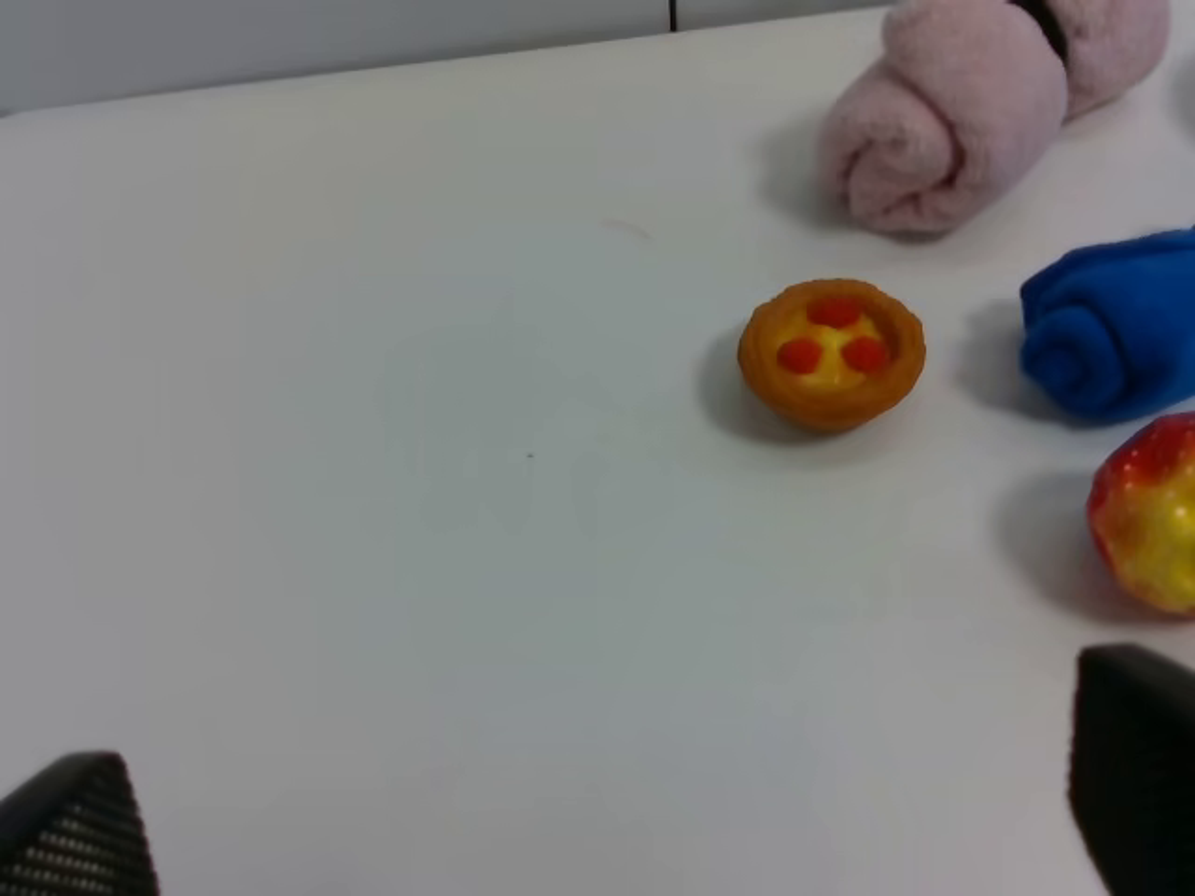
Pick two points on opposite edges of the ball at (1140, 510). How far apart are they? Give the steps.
Actual span ~ 5.8 cm
Edges: (1140, 432), (1140, 601)
Span in pixels = 601 - 432 = 169 px
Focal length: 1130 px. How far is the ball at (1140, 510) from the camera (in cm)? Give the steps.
Depth = focal length * actual span / span in pixels = 1130 * 5.8 / 169 = 38.8 cm
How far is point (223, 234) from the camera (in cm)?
58.4
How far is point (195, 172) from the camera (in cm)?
62.0
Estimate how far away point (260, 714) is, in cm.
41.0
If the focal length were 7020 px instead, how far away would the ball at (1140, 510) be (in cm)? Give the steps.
Depth = focal length * actual span / span in pixels = 7020 * 5.8 / 169 = 240.9 cm
